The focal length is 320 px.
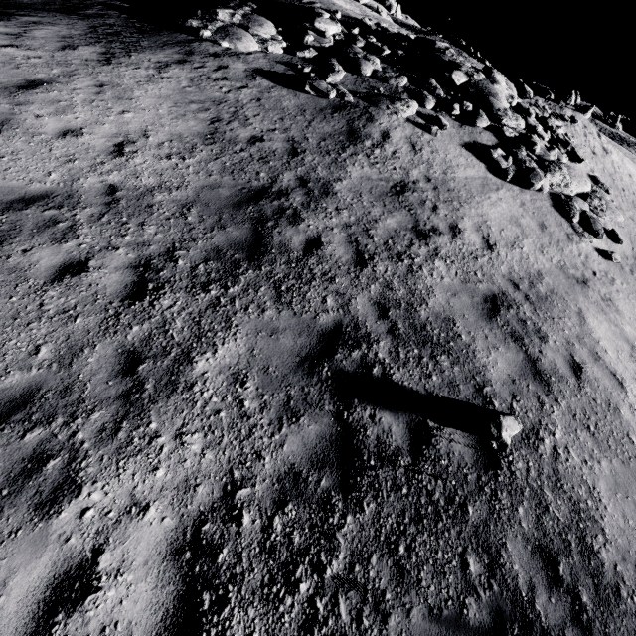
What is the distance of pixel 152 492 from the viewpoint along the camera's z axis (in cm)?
333

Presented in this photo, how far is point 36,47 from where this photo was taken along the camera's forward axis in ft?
27.4

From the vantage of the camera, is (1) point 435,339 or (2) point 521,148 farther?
(2) point 521,148

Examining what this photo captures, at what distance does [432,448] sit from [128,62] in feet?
41.0

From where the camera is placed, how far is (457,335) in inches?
236

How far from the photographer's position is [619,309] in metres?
8.88

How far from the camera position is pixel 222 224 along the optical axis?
6.48 m

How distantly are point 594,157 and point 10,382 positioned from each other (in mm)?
22770

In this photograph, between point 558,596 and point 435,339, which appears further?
point 435,339

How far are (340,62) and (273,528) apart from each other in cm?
1534

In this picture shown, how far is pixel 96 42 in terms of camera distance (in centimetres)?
941

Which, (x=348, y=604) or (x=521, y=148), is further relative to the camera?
(x=521, y=148)

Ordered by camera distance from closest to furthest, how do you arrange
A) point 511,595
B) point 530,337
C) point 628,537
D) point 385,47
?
point 511,595 < point 628,537 < point 530,337 < point 385,47

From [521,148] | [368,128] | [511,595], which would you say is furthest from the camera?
[521,148]

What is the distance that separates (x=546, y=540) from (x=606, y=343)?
549 cm

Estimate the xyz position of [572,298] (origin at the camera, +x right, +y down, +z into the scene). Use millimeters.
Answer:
(6600, -502, 8234)

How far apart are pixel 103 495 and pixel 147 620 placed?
1157mm

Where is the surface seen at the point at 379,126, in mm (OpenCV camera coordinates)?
(1985, -6213, 10328)

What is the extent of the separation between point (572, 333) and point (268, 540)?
299 inches

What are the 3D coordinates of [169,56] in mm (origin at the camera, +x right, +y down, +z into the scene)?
(-4668, -8228, 9992)

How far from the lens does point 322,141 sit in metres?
9.30

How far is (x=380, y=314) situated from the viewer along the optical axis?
5914mm

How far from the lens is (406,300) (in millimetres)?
6316
